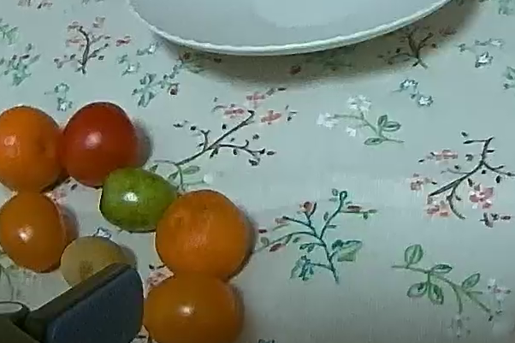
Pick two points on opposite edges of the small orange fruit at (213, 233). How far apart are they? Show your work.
Real span ≈ 3.7 cm
Edge pixels: (156, 227), (251, 238)
Apparent span = sqrt((251 - 156)^2 + (238 - 227)^2) = 96 px
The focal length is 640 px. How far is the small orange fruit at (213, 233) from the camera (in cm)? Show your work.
Distance from the camera = focal length * real span / apparent span = 640 * 3.7 / 96 = 24.7 cm
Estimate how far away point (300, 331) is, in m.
0.221
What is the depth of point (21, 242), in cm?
24.5
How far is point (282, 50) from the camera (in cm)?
28.9
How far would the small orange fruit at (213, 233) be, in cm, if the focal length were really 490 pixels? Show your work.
Distance from the camera = focal length * real span / apparent span = 490 * 3.7 / 96 = 18.9 cm
